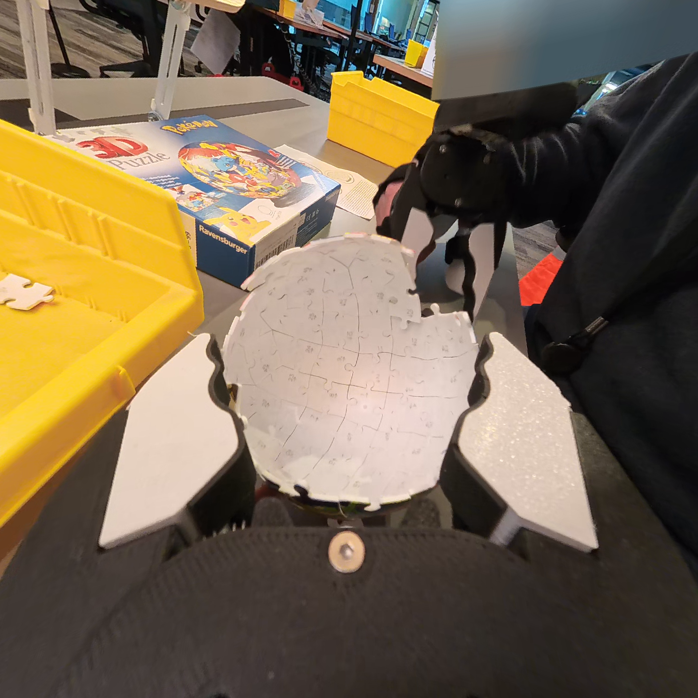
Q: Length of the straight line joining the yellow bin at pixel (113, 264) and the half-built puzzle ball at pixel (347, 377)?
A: 15.6cm.
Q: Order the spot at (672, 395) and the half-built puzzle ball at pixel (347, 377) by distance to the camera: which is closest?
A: The half-built puzzle ball at pixel (347, 377).
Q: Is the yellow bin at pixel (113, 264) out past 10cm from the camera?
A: Yes.
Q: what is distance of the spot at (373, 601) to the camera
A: 4.4cm.
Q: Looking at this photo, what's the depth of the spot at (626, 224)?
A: 26.3cm.
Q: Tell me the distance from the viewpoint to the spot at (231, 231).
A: 23.2cm.
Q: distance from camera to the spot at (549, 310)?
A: 35.5cm.
